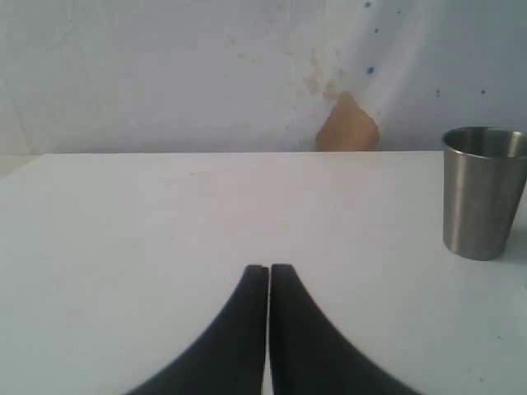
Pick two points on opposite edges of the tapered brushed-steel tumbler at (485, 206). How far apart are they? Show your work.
Physical size ≈ 13.9 cm
Endpoints: (485, 127), (485, 259)
Apparent size = 259 − 127 = 132 px
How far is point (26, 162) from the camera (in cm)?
75.1
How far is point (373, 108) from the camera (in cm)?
71.6
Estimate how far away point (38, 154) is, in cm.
81.5
